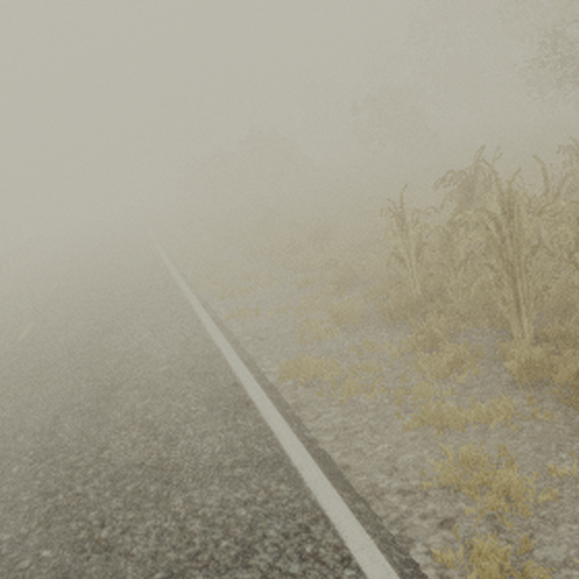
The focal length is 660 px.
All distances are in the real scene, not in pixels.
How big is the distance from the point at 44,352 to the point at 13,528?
21.2 ft

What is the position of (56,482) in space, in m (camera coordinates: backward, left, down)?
(-5.81, 2.17, 1.80)

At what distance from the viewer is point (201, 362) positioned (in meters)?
8.75

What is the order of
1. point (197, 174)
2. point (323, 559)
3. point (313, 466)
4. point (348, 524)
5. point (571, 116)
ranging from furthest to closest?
point (197, 174), point (571, 116), point (313, 466), point (348, 524), point (323, 559)

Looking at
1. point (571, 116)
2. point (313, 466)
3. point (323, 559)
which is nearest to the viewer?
point (323, 559)

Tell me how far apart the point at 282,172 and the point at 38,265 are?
536 inches

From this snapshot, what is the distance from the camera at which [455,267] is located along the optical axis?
8725 millimetres

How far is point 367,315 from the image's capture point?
9.84 m

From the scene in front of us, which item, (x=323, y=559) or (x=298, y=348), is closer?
(x=323, y=559)

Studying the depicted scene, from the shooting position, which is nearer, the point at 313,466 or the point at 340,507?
the point at 340,507

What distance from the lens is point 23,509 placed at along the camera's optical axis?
5.40 meters

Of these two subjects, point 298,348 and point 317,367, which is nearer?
point 317,367

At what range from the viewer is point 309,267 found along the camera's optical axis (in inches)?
555

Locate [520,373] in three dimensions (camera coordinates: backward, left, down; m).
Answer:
(-6.52, -2.00, 0.76)

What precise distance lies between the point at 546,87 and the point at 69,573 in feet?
83.8

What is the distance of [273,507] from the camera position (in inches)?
192

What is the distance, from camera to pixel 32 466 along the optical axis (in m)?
6.29

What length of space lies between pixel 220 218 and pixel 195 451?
21.6 m

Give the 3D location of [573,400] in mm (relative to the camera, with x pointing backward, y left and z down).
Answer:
(-5826, -2177, 889)

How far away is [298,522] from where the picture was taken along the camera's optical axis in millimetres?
4653

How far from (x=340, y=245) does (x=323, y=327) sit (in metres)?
5.15

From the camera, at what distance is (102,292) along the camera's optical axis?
16328 millimetres
